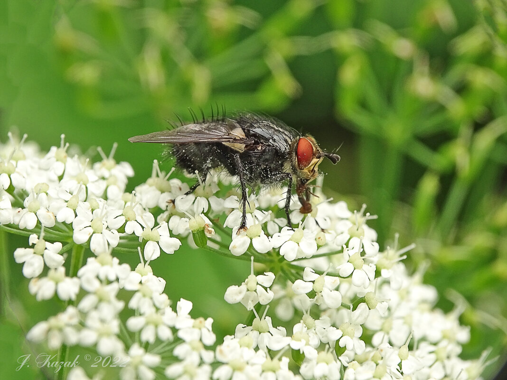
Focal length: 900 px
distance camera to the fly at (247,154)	4.8cm.
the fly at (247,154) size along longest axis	1.1cm.
